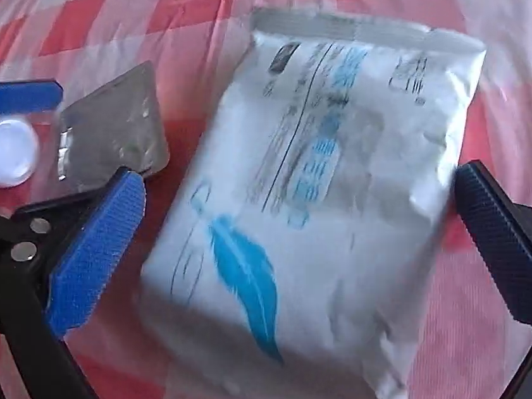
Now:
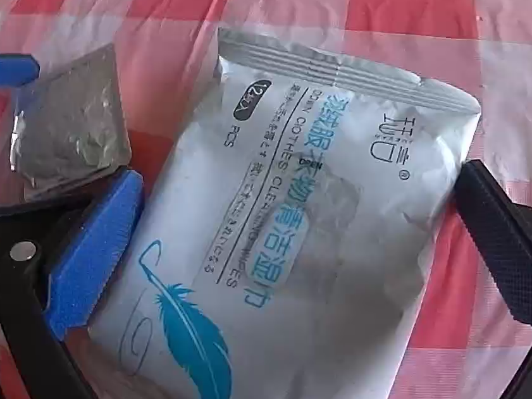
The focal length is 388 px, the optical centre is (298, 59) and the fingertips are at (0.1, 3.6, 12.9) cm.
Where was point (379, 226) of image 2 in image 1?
[402, 145]
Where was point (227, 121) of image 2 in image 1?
[263, 76]
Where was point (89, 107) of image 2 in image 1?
[132, 117]
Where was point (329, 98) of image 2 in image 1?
[351, 50]
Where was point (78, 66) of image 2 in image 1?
[120, 83]
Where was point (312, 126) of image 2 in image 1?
[337, 71]
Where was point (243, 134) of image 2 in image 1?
[278, 84]
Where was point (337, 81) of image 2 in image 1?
[357, 37]
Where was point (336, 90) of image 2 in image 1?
[356, 44]
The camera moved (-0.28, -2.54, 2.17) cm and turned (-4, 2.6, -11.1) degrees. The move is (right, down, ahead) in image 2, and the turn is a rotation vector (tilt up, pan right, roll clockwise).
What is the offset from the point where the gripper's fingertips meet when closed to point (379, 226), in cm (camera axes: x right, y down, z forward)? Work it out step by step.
In image 1: (402, 145)
Lens distortion: too large to triangulate
Depth by eye ≈ 9.5 cm
Right of the camera ≈ 2.2 cm
Down from the camera ≈ 4.5 cm
From the fingertips = (right, down, depth) - fingertips = (2.2, 4.5, 9.5) - (0.1, 3.6, 12.9) = (2.1, 0.9, -3.4) cm
If I closed now, would that point be between the fingertips? maybe
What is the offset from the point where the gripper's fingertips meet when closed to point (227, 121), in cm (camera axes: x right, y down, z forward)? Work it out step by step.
In image 1: (263, 76)
Lens distortion: small
Without the rotation = (263, 76) rotated by (4, -2.6, 11.1) degrees = (245, 40)
Disparity in y = 40 - 121 = -81 px
Pixels from centre = 40 - 59 = -19 px
Depth = (focal length · move down - pixels from centre · move ahead) / disparity = (388 · (-2.54) - (-19) · 2.17) / (-81) = (-985.52 - (-41.23)) / (-81) = -944.29 / (-81) = 11.7 cm
Right of the camera = (x - centre x) · depth / focal length = (227 - 298) · 11.7 / 388 = -2.1 cm
Down from the camera = (y - centre y) · depth / focal length = (121 - 59) · 11.7 / 388 = 1.9 cm
From the fingertips = (right, down, depth) - fingertips = (-2.1, 1.9, 11.7) - (0.1, 3.6, 12.9) = (-2.2, -1.7, -1.2) cm
If I closed now, would that point be between the fingertips? no
